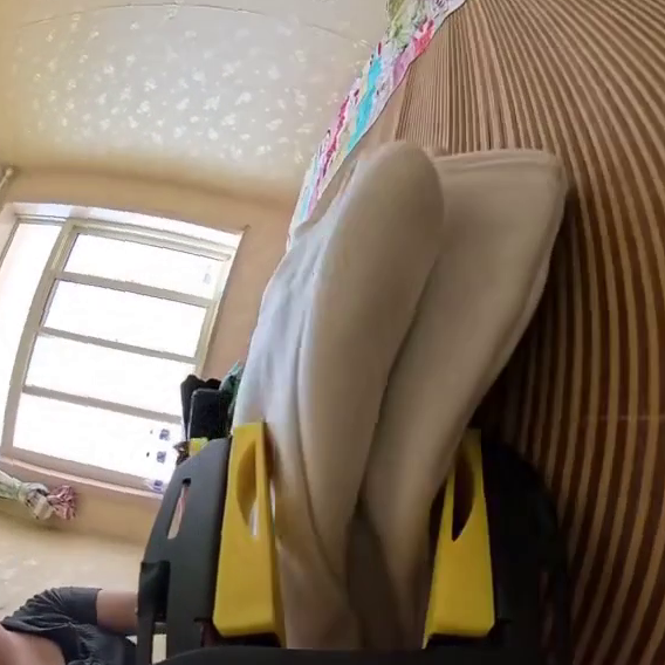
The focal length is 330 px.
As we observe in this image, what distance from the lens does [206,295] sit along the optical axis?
99.31 inches

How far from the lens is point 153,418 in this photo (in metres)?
2.120

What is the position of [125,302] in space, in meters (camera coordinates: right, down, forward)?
(-1.588, -0.319, 2.337)

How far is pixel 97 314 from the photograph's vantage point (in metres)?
2.257

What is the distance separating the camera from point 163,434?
2.093 meters

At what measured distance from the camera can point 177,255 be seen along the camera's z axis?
2552 mm

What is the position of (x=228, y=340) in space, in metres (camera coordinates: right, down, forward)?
(-0.727, 0.032, 2.289)

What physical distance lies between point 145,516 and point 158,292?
165.1 cm

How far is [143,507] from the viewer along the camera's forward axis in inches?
71.61

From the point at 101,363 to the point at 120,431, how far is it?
53.6cm

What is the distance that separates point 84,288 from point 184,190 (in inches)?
42.76

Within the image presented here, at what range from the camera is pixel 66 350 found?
2117mm

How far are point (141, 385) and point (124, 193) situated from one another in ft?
5.118

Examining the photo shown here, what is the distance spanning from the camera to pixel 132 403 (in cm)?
213.2

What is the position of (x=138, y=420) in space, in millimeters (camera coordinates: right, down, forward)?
(-1408, 550, 2092)

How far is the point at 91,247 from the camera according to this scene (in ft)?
7.865
